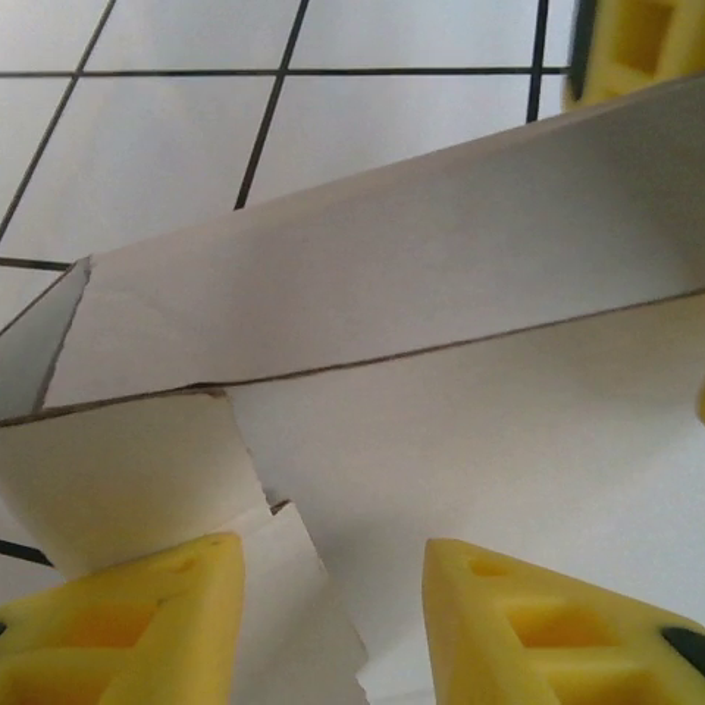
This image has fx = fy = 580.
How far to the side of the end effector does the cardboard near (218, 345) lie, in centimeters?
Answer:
Left: 1.1 cm
